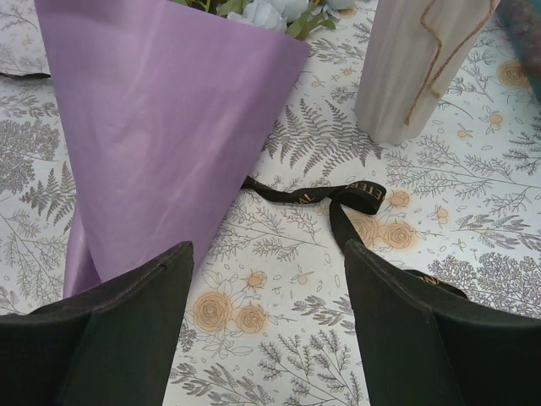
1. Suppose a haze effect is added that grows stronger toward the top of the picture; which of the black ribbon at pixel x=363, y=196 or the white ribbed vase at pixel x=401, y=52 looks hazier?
The white ribbed vase.
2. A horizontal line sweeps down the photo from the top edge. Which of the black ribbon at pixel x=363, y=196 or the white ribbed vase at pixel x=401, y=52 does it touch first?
The white ribbed vase.
